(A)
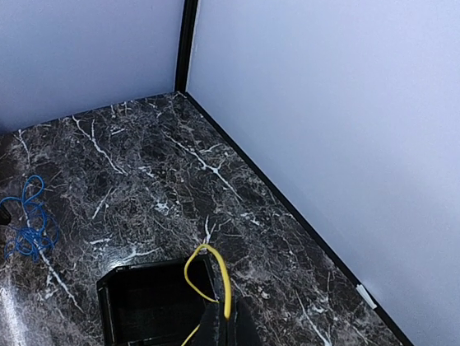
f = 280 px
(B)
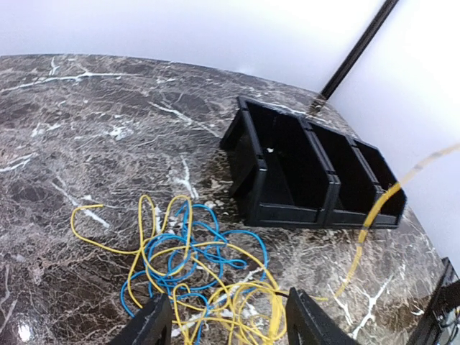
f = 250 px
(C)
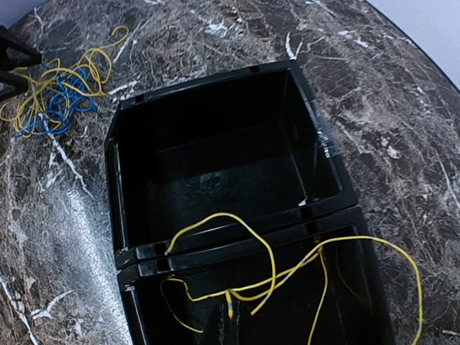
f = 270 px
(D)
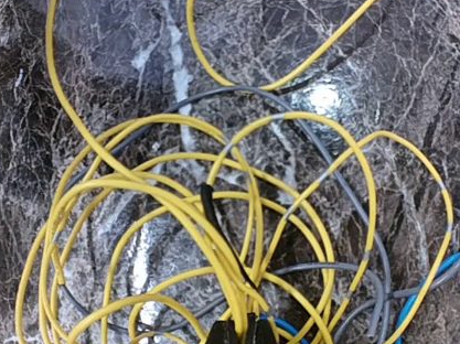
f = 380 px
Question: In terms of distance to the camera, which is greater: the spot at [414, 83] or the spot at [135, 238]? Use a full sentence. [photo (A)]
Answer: For the spot at [414, 83] versus the spot at [135, 238], the deeper object is the spot at [135, 238].

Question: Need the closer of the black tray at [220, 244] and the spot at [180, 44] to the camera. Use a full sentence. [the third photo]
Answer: Of the black tray at [220, 244] and the spot at [180, 44], the lower depth value goes to the black tray at [220, 244].

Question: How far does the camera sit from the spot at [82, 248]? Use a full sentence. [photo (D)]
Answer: From the lens, the spot at [82, 248] is about 122 mm away.

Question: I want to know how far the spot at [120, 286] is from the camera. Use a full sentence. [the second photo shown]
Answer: The distance from the camera to the spot at [120, 286] is 196 mm.

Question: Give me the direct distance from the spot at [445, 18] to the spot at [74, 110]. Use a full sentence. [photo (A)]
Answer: The spot at [445, 18] and the spot at [74, 110] sit about 901 mm from each other.

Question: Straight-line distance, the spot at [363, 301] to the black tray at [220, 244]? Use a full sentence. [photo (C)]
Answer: A string stretched from the spot at [363, 301] to the black tray at [220, 244] would measure 98 mm.

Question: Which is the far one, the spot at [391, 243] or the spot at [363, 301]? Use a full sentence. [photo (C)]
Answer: Of the pair the spot at [391, 243] and the spot at [363, 301], the one farther out is the spot at [391, 243].

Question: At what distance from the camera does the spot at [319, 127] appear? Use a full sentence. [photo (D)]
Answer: The estimated depth of the spot at [319, 127] from the camera is 113 mm.

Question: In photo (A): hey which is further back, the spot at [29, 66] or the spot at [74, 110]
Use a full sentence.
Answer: Of the spot at [29, 66] and the spot at [74, 110], the one farther from the camera is the spot at [74, 110].

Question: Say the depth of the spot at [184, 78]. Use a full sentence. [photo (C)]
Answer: The spot at [184, 78] lies at roughly 292 mm from the camera.

